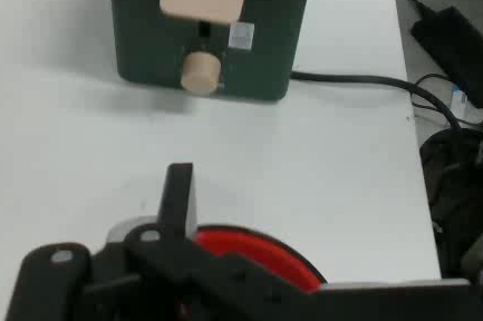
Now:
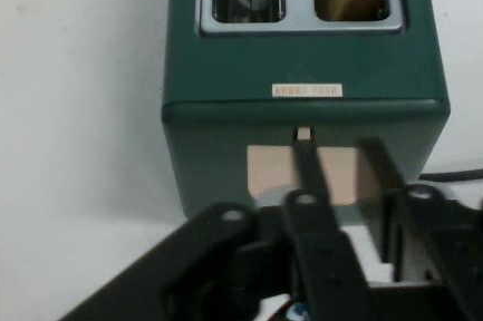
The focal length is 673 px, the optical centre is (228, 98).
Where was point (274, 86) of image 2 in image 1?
out of view
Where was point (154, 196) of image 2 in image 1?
[97, 60]
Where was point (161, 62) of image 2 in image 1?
out of view
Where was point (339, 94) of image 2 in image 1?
out of view
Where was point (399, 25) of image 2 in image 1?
out of view
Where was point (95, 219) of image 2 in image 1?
[46, 68]
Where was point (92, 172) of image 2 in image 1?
[50, 35]
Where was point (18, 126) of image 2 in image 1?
out of view
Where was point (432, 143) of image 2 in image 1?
[300, 3]
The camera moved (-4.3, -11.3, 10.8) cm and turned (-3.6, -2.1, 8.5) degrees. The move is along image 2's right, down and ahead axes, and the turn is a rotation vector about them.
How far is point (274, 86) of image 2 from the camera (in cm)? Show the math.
Same point in image 1: out of view, so can't triangulate
Depth ≈ 28.9 cm
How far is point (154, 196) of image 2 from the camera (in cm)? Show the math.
Same point in image 1: (97, 60)
Lens distortion: small
Corrected for the turn = (97, 60) rotated by (3.6, 2.1, -8.5) degrees = (115, 36)
Shift in y = 36 − 196 = -160 px
Pixels from centre = 36 − 98 = -62 px
Depth = (focal length × move down − pixels from centre × move ahead) / shift = (673 × (-11.3) − (-62) × 10.8) / (-160) = (-7604.9 − (-669.6)) / (-160) = -6935.3 / (-160) = 43.3 cm
